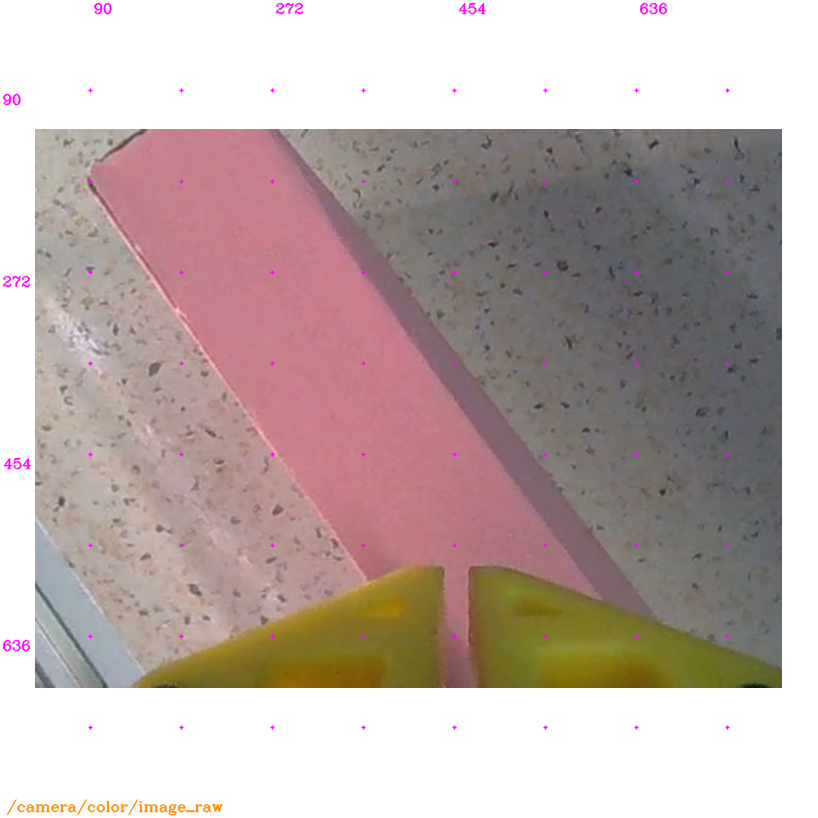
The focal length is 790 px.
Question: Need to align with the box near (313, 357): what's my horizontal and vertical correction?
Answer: 2.2 cm to the left, 1.3 cm up.

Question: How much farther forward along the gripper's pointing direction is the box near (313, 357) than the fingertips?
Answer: ~3.8 cm.

